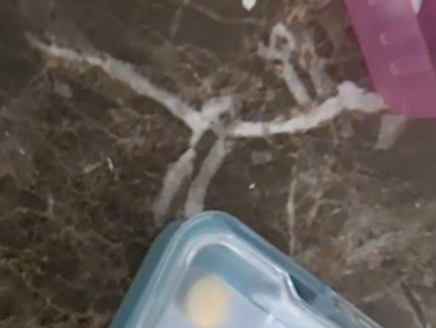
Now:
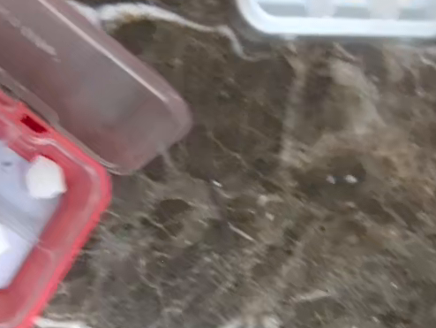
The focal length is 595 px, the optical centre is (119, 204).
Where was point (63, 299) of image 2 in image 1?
out of view
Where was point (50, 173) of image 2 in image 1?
out of view
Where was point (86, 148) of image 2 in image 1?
out of view
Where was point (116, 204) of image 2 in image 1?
out of view
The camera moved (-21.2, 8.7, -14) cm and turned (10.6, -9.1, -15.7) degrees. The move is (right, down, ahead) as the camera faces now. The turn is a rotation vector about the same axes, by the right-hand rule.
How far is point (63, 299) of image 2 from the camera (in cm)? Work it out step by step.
In image 1: out of view, so can't triangulate
Estimated depth ≈ 21.7 cm
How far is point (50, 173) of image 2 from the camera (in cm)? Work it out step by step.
In image 1: out of view, so can't triangulate
Estimated depth ≈ 20.8 cm
